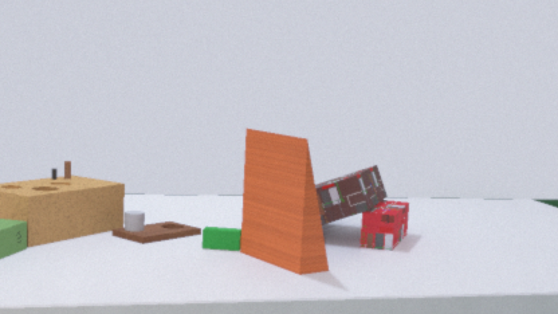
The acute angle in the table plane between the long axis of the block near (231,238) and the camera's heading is 84°.
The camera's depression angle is 6°.
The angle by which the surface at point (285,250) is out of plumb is 0°.
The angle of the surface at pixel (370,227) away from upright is 0°.
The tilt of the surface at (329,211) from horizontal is 90°.
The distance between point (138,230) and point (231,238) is 13.0 centimetres.
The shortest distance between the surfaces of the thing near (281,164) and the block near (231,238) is 0.6 centimetres.
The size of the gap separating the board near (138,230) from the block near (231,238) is 5.3 centimetres.
